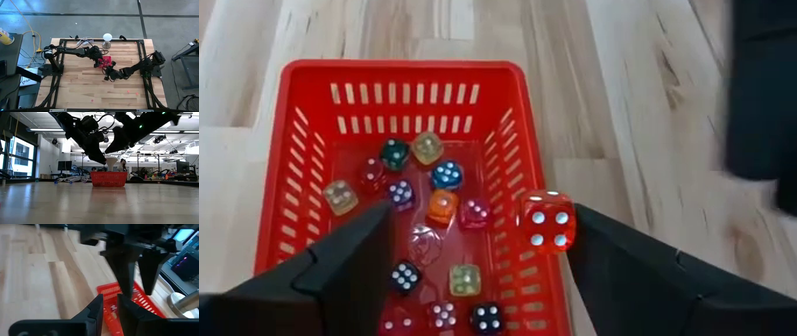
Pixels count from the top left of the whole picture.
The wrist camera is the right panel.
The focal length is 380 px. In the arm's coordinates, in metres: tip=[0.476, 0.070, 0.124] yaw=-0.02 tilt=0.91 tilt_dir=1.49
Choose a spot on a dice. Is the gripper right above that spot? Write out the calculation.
Dice: pixel (548, 221)
Spot straight below the gripper: (455, 295)
Offset right in the image: about 0.016 m
Offset up in the image: about -0.004 m
Image right, in the arm's axes = (cos(yaw), sin(yaw)) = (cos(-0.02), sin(-0.02)) = (1.000, -0.020)
Image up, in the arm's axes = (-sin(yaw), cos(yaw)) = (0.020, 1.000)
Move = offset right * image right + offset up * image up = 0.016 * (1.000, -0.020) + (-0.004) * (0.020, 1.000) = (0.016, -0.004) m
Target = tip + move = (0.476, 0.070) + (0.016, -0.004) = (0.492, 0.066) m
Distance to move = sqrt(0.016^2 + (-0.004)^2) = 0.016 m
Lined up (within 0.02 m)? 0.016 < 0.02, so yes
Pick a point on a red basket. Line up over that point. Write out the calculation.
Red basket: pixel (409, 122)
Spot straight below the gripper: (455, 295)
Offset right in the image: about -0.026 m
Offset up in the image: about 0.089 m
Image right, in the arm's axes = (cos(yaw), sin(yaw)) = (cos(-0.02), sin(-0.02)) = (1.000, -0.020)
Image up, in the arm's axes = (-sin(yaw), cos(yaw)) = (0.020, 1.000)
Move = offset right * image right + offset up * image up = -0.026 * (1.000, -0.020) + 0.089 * (0.020, 1.000) = (-0.024, 0.090) m
Target = tip + move = (0.476, 0.070) + (-0.024, 0.090) = (0.452, 0.160) m
Distance to move = sqrt((-0.024)^2 + 0.090^2) = 0.093 m
Lined up already (within 0.02 m)? 0.093 >= 0.02, so no
